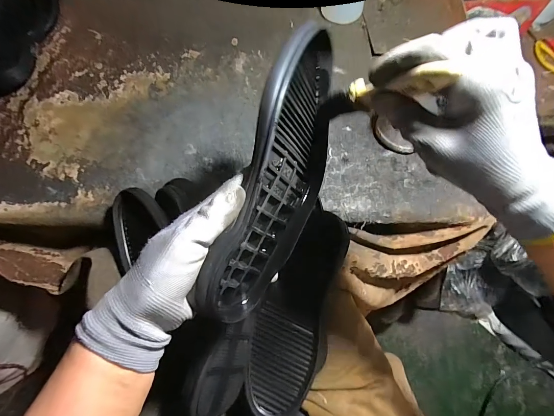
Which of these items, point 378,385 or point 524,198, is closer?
point 524,198

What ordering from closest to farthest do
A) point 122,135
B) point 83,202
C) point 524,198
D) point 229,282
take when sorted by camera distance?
1. point 524,198
2. point 229,282
3. point 83,202
4. point 122,135

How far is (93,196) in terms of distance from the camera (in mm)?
473

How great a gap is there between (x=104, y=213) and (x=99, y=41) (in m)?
0.400

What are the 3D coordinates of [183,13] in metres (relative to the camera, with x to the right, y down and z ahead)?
(-0.212, -0.443, 0.683)

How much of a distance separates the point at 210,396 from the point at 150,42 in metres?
0.655

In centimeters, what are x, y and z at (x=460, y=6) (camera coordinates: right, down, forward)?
(37.6, -41.2, 61.3)

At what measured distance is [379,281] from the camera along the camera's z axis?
22.26 inches

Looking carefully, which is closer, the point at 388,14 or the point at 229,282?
the point at 229,282

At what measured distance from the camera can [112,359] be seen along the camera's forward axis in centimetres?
20.6

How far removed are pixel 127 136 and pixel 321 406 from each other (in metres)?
0.517

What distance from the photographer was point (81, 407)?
7.69 inches

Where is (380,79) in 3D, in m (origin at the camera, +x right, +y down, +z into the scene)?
(0.076, -0.095, 0.221)

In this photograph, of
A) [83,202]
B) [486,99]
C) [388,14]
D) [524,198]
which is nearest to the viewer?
[486,99]

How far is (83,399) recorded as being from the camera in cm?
19.7

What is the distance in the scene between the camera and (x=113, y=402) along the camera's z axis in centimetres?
20.7

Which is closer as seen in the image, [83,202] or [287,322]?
[287,322]

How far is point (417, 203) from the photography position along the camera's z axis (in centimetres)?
47.7

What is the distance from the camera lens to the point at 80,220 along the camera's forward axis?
477 millimetres

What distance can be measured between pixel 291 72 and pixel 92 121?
1.507ft

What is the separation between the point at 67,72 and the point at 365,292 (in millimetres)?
693

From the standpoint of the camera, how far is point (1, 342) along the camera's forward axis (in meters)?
0.712

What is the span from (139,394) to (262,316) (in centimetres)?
20.0
